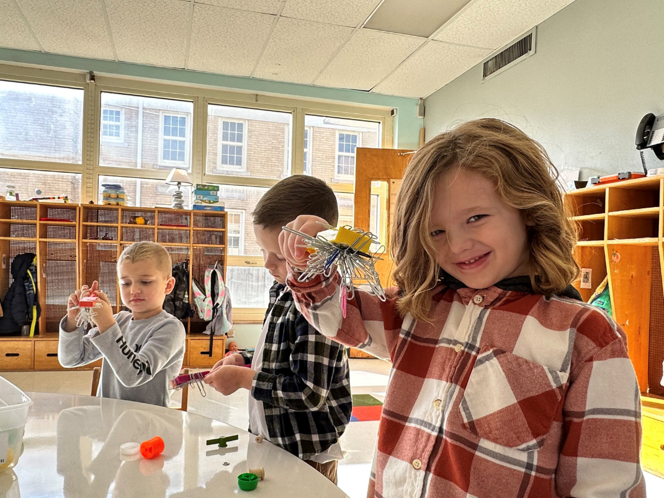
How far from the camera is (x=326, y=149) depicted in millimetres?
5852

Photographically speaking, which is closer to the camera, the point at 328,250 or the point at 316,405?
the point at 328,250

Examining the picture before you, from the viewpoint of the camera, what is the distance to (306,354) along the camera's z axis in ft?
3.64

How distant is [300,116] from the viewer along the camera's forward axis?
18.7 ft

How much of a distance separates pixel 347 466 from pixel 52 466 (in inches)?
76.4

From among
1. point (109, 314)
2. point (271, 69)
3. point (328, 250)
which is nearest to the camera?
point (328, 250)

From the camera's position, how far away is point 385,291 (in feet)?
3.40

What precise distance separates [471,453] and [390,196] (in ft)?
15.6

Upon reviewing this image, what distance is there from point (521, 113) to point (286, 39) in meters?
2.18

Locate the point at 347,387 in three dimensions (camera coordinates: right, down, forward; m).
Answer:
(0.04, 0.36, 1.23)

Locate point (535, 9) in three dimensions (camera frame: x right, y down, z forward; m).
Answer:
(1.57, -1.85, 3.87)

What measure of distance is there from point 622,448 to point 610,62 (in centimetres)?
352

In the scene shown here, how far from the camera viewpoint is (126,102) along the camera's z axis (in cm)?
518

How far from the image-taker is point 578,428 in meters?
0.73

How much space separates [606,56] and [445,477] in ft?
11.9

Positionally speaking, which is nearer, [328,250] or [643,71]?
[328,250]

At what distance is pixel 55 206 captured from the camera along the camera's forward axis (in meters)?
4.63

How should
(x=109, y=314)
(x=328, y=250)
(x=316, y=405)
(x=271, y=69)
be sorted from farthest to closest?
(x=271, y=69)
(x=109, y=314)
(x=316, y=405)
(x=328, y=250)

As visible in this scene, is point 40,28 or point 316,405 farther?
point 40,28

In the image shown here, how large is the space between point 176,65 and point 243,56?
32.1 inches

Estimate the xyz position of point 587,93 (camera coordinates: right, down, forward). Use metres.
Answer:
(1.85, -1.13, 3.64)

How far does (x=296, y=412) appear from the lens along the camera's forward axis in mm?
1180

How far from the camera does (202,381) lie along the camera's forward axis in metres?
1.13
